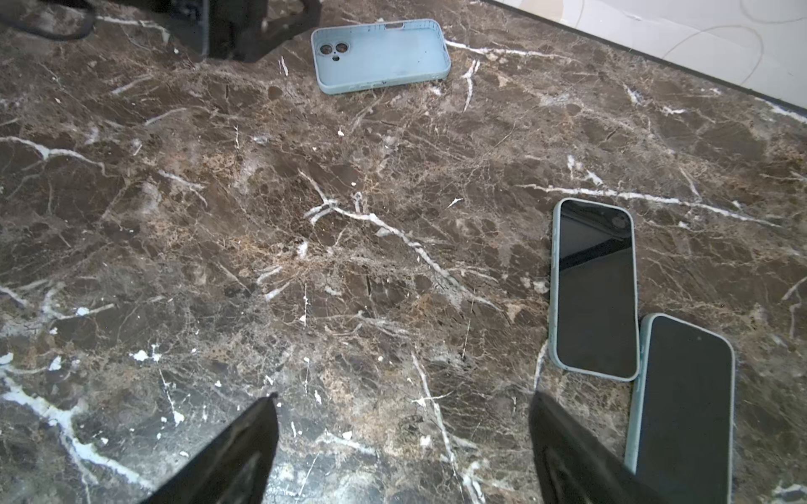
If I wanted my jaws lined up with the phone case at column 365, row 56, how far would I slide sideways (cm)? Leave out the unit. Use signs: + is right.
-3.8
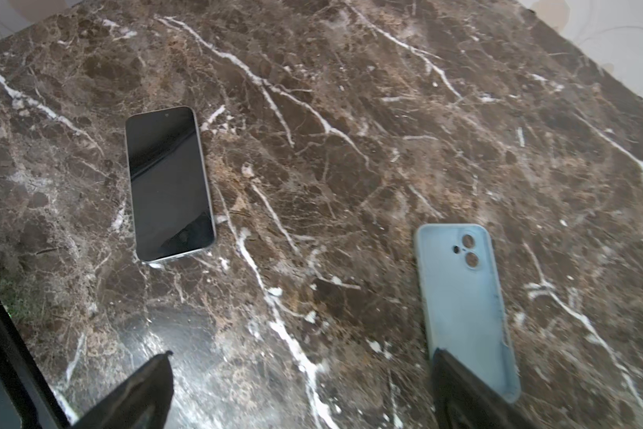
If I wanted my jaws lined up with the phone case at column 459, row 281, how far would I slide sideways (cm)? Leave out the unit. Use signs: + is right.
15.8
